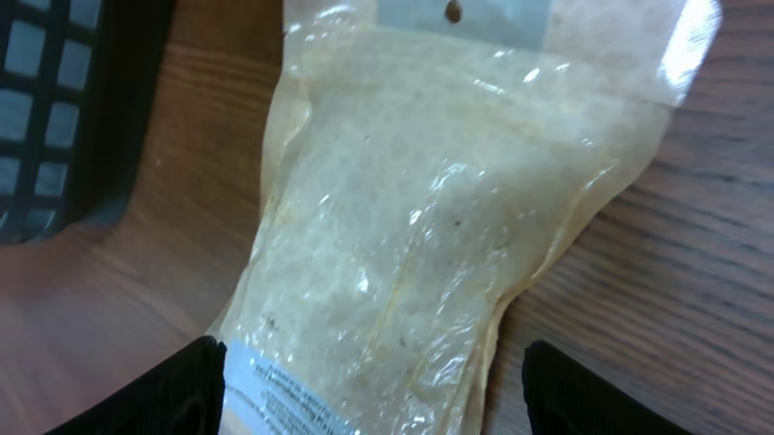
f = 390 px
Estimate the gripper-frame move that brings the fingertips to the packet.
2.7cm right, 4.2cm up, 6.1cm forward.
